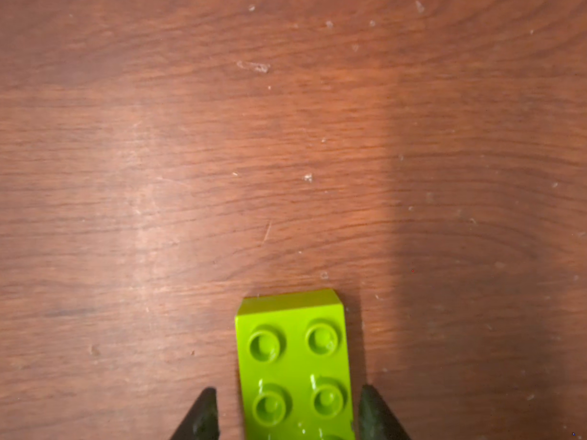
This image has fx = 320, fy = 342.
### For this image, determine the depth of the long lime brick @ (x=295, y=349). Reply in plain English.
The z-distance from the camera to the long lime brick @ (x=295, y=349) is 9.1 centimetres.

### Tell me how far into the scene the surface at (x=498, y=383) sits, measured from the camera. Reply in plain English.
From the viewpoint of this photo, the surface at (x=498, y=383) is 11.2 centimetres away.

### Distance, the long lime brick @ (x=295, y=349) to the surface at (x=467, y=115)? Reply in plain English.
The straight-line distance between the long lime brick @ (x=295, y=349) and the surface at (x=467, y=115) is 9.0 centimetres.

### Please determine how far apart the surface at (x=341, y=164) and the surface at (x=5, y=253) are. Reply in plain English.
The distance of the surface at (x=341, y=164) from the surface at (x=5, y=253) is about 11.3 centimetres.

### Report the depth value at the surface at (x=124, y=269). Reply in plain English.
The distance between the lens and the surface at (x=124, y=269) is 10.6 centimetres.

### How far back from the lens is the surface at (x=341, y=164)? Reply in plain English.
The estimated depth of the surface at (x=341, y=164) from the camera is 10.7 centimetres.

